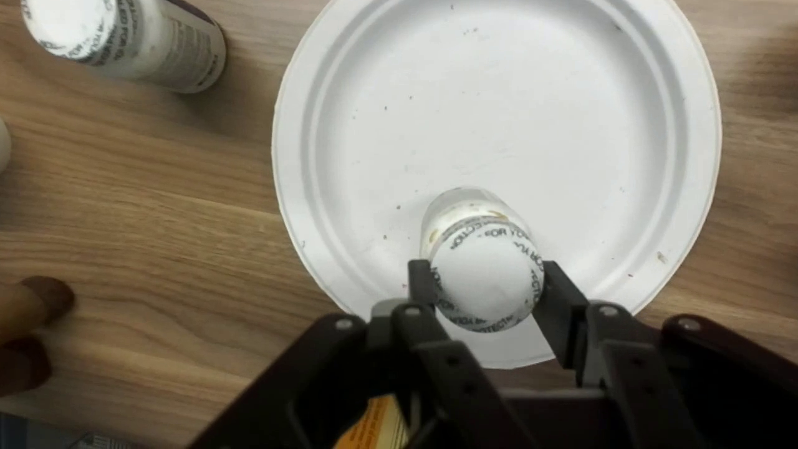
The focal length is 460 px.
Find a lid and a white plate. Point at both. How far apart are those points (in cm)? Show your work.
Lid: at (70, 24), depth ≈ 17.6 cm
White plate: at (538, 100), depth ≈ 24.0 cm
Difference in the image plane ≈ 20.0 cm
Depth difference = 24.0 - 17.6 = 6.4 cm
Distance = √(difference in the image plane² + depth difference²) = √(20.0² + 6.4²) = 21.0 cm
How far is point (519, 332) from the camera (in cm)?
24.3
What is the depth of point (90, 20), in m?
0.175
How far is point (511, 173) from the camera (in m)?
0.248
